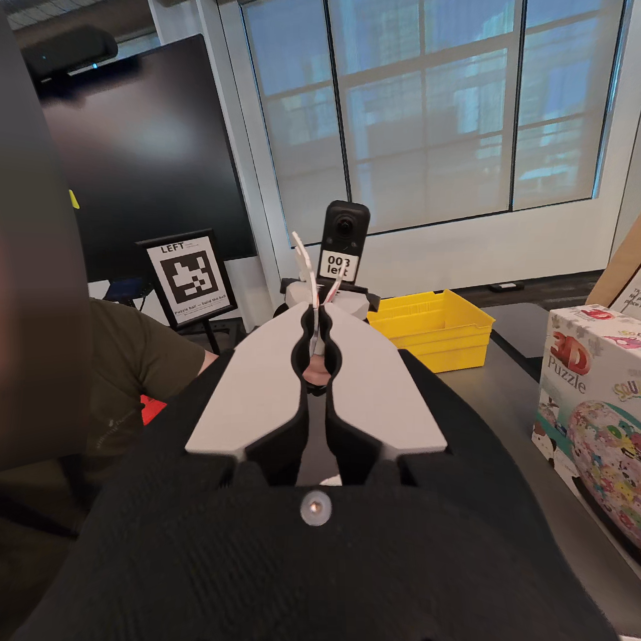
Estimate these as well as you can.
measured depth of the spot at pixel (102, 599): 4.0cm.
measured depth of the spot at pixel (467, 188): 265.8cm.
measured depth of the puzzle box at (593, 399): 25.4cm.
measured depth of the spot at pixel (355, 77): 241.3cm.
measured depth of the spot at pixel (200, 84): 124.0cm.
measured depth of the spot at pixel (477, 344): 50.0cm.
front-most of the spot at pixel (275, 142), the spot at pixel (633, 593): The spot at pixel (633, 593).
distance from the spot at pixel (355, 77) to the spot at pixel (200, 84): 182.2cm.
